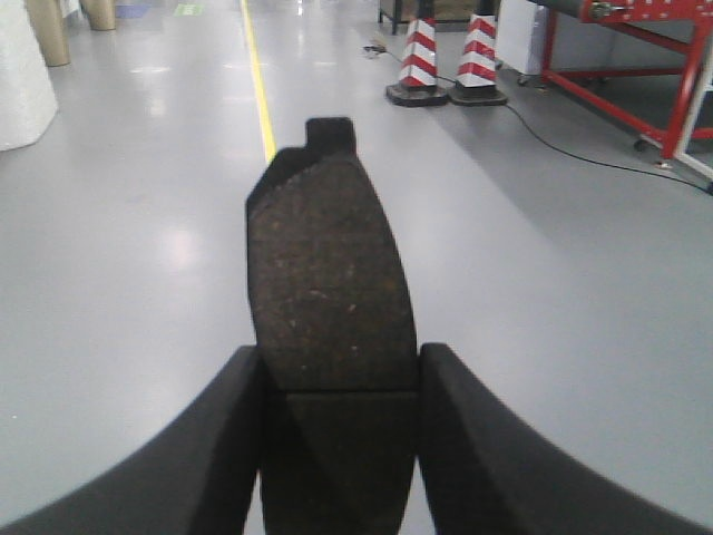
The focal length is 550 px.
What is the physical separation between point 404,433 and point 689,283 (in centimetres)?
205.9

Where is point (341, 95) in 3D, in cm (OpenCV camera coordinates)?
(-1.1, -97.2, 359.8)

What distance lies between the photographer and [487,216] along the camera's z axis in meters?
2.23

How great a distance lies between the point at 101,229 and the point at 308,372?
2.19 metres

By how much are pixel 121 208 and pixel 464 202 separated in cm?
141.3

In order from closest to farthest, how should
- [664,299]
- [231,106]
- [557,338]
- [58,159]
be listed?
[557,338] → [664,299] → [58,159] → [231,106]

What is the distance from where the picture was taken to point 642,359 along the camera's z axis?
153.1cm

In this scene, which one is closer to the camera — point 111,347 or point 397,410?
point 397,410

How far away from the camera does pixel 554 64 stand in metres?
3.68

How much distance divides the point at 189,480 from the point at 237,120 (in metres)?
3.19

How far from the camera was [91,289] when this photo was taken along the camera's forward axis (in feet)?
5.85

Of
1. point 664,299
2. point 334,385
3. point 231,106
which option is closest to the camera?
point 334,385

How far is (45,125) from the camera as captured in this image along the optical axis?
9.764 feet

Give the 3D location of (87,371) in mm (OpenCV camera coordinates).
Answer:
(-679, 340, 1471)

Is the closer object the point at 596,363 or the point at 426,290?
the point at 596,363

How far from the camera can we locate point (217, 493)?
0.08 meters

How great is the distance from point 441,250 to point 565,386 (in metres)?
0.70

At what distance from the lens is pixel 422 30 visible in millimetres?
3314

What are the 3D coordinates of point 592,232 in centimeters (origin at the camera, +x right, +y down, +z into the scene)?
(95.8, -4.4, 212.8)

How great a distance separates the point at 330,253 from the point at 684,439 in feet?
4.90

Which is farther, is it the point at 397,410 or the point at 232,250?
the point at 232,250

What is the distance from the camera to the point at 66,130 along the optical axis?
9.805ft

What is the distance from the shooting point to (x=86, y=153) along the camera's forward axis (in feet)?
8.94
